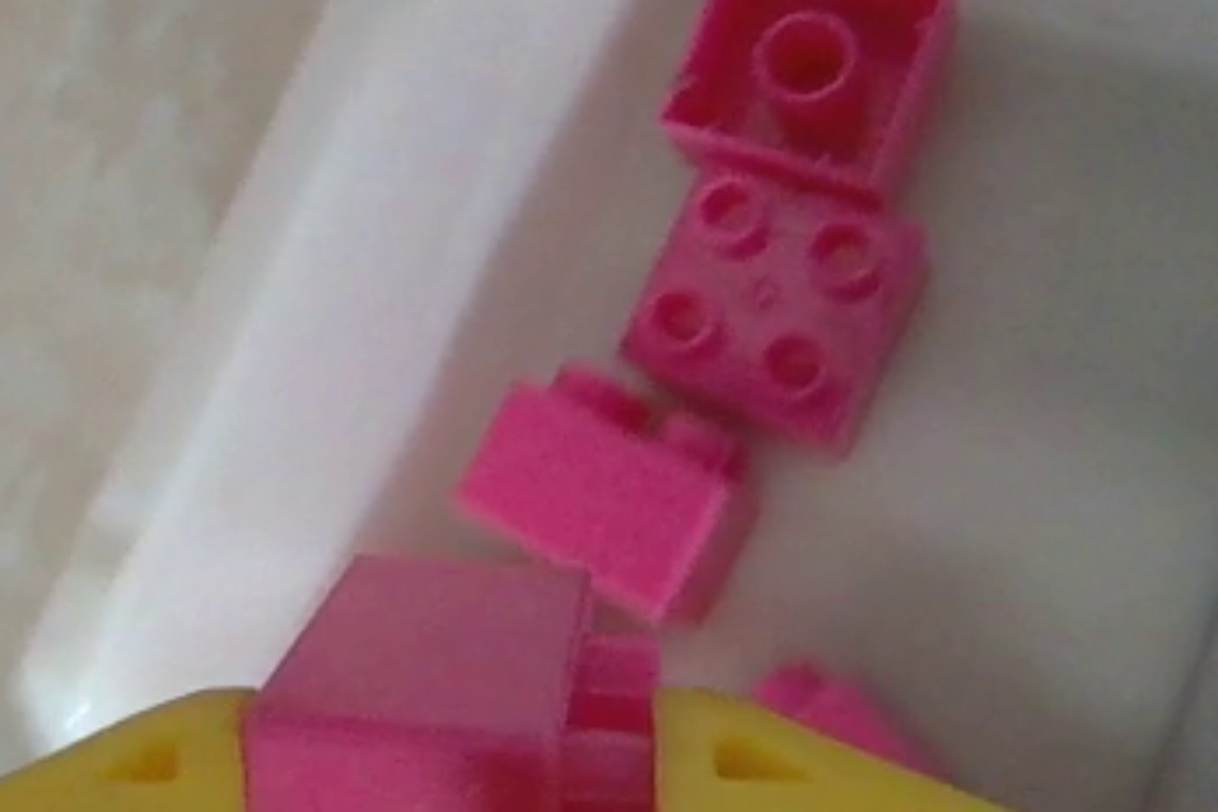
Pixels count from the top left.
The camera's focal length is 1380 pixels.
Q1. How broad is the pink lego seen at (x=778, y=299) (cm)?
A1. Looks like 3.2 centimeters.

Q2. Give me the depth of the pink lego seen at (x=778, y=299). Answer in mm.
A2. Depth: 183 millimeters.

